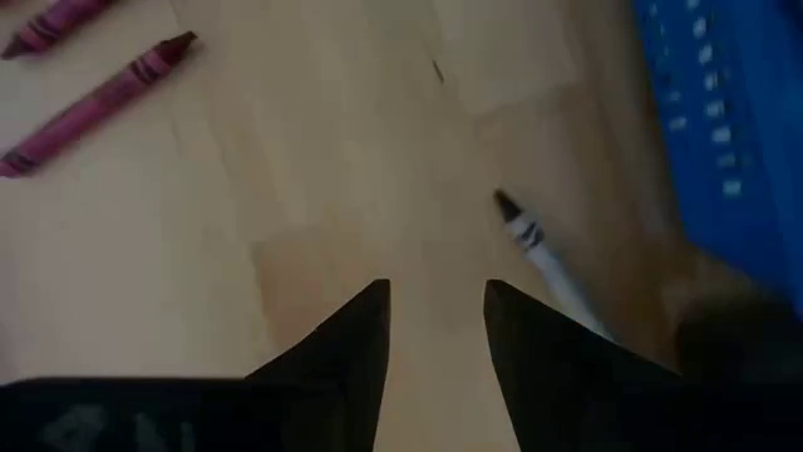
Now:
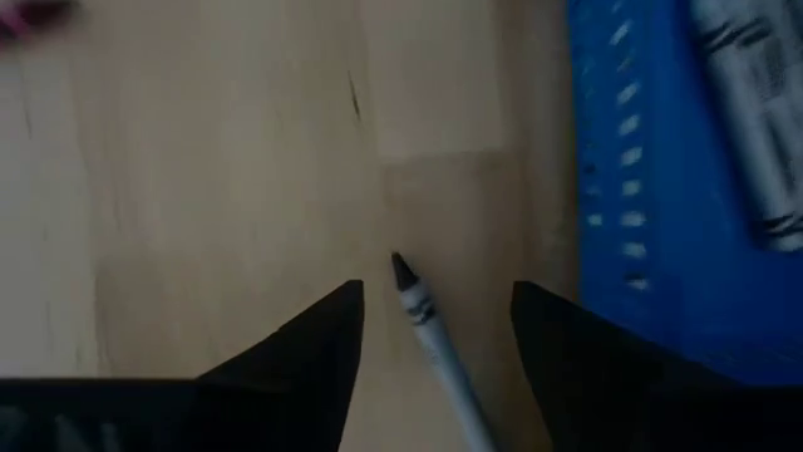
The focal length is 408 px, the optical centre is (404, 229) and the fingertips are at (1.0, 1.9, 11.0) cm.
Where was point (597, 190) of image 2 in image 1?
[677, 95]
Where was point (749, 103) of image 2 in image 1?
out of view
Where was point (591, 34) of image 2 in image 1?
out of view
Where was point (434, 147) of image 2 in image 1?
[514, 93]
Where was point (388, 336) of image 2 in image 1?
[503, 265]
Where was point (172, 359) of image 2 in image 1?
[324, 311]
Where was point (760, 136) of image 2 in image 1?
out of view
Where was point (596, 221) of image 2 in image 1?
[680, 124]
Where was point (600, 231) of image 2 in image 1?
[687, 137]
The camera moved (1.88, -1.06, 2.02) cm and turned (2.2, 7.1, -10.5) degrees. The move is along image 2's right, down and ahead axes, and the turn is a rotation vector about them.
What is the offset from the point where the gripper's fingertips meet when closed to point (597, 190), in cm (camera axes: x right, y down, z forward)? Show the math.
In image 1: (677, 95)
Lens distortion: small
Corrected for the turn = (677, 95) rotated by (-2.2, -7.1, 10.5) degrees = (624, 164)
Parallax in x = 624 - 597 = 27 px
Pixels from centre = 624 - 404 = 220 px
Depth = (focal length * move right - pixels from centre * move ahead) / parallax = (408 * 1.88 - 220 * 2.02) / 27 = (767.04 - 444.4) / 27 = 322.64 / 27 = 11.9 cm
Right of the camera = (x - centre x) * depth / focal length = (597 - 404) * 11.9 / 408 = 5.6 cm
Down from the camera = (y - centre y) * depth / focal length = (190 - 229) * 11.9 / 408 = -1.1 cm
From the fingertips = (right, down, depth) - fingertips = (5.6, -1.1, 11.9) - (1.0, 1.9, 11.0) = (4.6, -3.0, 0.9) cm
Between the fingers? no
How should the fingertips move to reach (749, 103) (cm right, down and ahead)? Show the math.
In image 1: out of view, so can't triangulate
Depth by eye: about 12.3 cm
Right of the camera: about 10.6 cm
Down from the camera: about -3.8 cm
From the fingertips = (right, down, depth) - fingertips = (10.6, -3.8, 12.3) - (1.0, 1.9, 11.0) = (9.6, -5.7, 1.3) cm
Between the fingers? no
